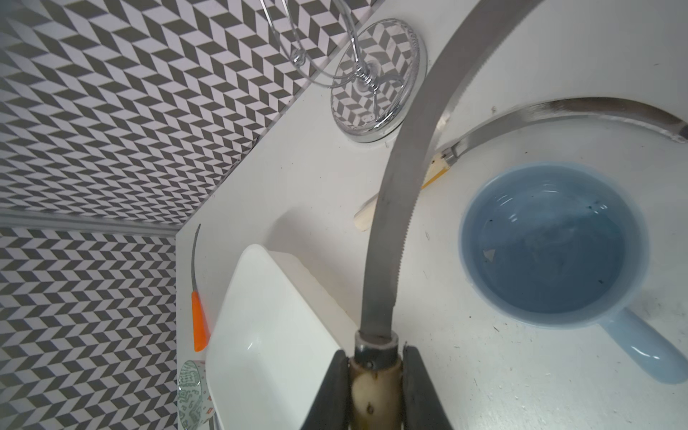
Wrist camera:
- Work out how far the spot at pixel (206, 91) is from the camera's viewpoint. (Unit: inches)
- 16.9 in
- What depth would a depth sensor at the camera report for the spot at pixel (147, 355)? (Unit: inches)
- 25.5 in
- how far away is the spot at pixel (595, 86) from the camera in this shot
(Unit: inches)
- 7.2 in
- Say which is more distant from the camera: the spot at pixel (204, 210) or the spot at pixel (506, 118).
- the spot at pixel (204, 210)
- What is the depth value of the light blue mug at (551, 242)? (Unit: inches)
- 7.4 in
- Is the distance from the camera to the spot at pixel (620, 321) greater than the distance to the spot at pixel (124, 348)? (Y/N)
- N
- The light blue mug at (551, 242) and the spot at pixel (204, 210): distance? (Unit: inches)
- 26.5 in
